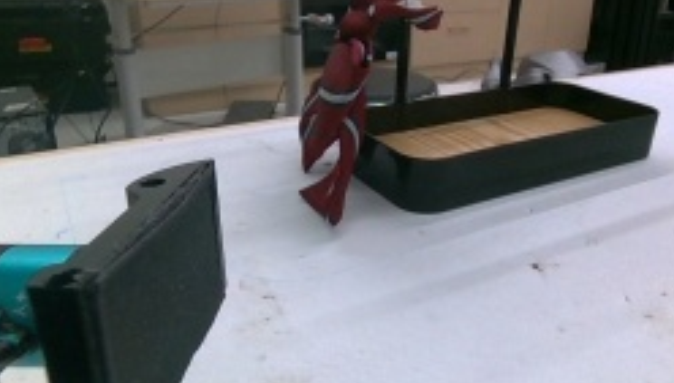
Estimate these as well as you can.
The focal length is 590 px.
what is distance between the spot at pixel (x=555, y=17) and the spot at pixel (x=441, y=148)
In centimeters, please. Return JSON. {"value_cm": 349.9}
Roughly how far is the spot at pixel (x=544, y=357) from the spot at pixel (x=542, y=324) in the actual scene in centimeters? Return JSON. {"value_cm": 1.9}
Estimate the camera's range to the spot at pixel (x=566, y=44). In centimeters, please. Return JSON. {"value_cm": 357.4}
